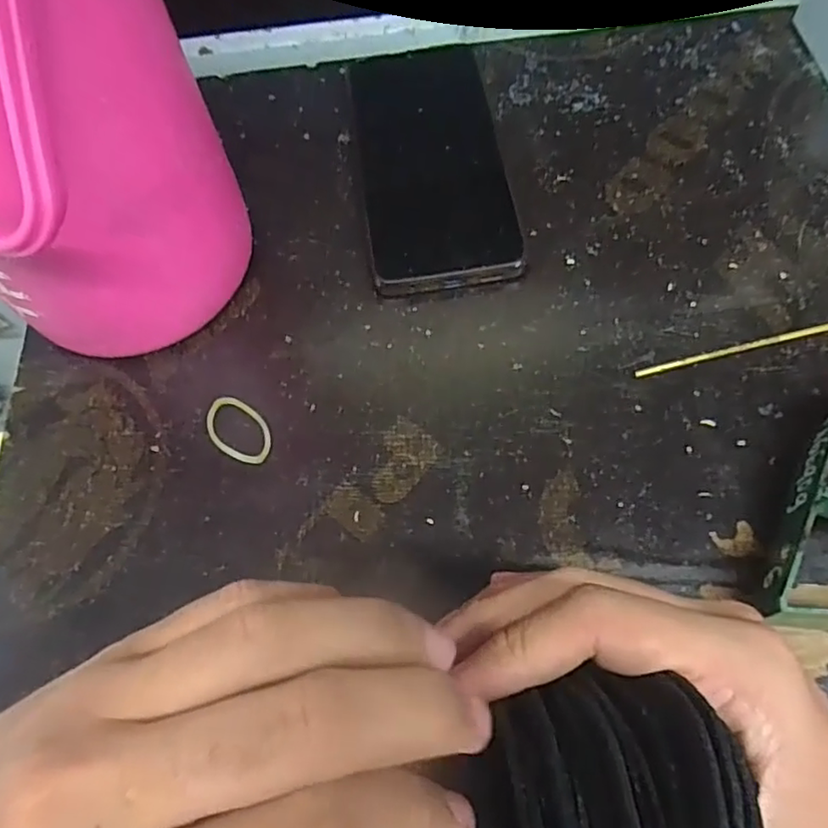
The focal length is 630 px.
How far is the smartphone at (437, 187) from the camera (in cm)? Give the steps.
Edge pixels: (417, 52), (453, 289)
Physical size across the line of sight ≈ 12.5 cm
Size in pixels = sqrt((453 - 417)^2 + (289 - 52)^2) = 240 px
Depth = focal length * physical size / size in pixels = 630 * 12.5 / 240 = 32.8 cm
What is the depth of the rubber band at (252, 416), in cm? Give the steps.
Edge pixels: (238, 398), (238, 462)
Physical size across the line of sight ≈ 2.7 cm
Size in pixels = 462 - 398 = 64 px
Depth = focal length * physical size / size in pixels = 630 * 2.7 / 64 = 26.6 cm
